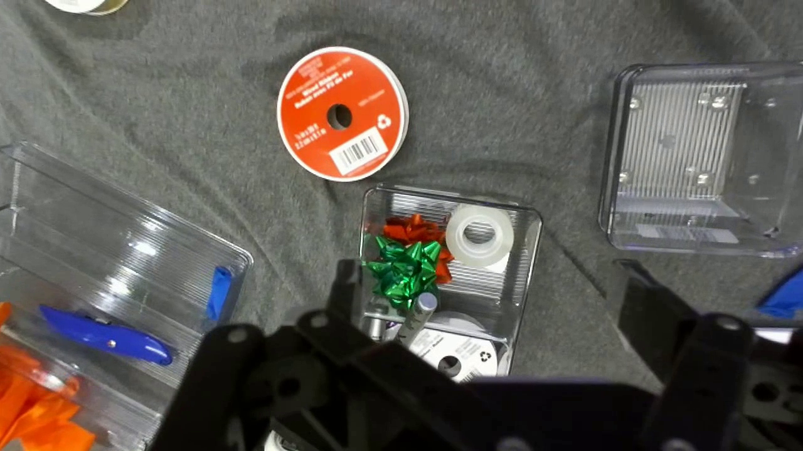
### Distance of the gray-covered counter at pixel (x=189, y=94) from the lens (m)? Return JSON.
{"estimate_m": 0.394}

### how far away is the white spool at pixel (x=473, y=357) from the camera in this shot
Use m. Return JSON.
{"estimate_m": 0.380}

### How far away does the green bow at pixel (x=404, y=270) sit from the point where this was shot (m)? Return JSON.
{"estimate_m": 0.358}

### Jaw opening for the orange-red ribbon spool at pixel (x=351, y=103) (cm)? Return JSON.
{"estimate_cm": 10.4}

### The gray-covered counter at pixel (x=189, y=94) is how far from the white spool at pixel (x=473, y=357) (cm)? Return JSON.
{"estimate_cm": 32.8}

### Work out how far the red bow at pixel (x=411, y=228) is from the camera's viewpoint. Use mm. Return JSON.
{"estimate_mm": 376}

